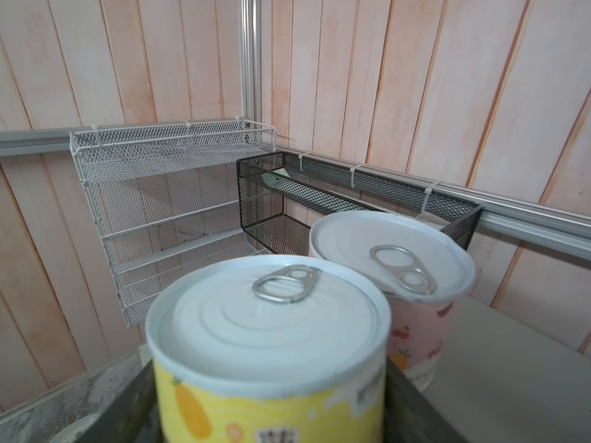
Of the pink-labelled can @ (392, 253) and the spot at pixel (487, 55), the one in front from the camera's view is the pink-labelled can @ (392, 253).
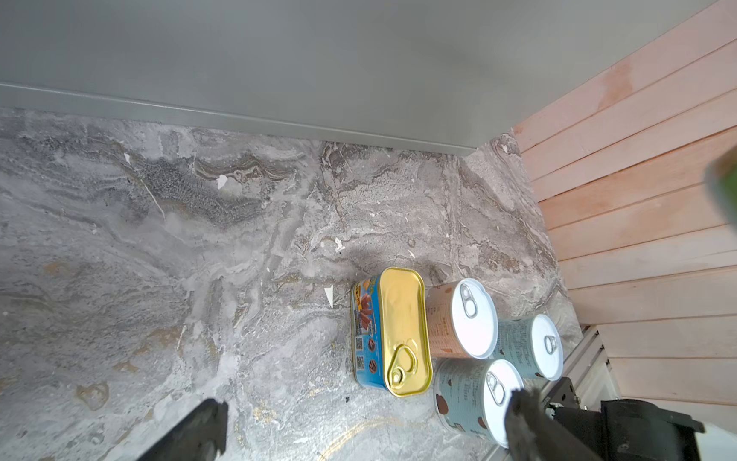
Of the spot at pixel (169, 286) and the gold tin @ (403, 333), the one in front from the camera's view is the spot at pixel (169, 286).
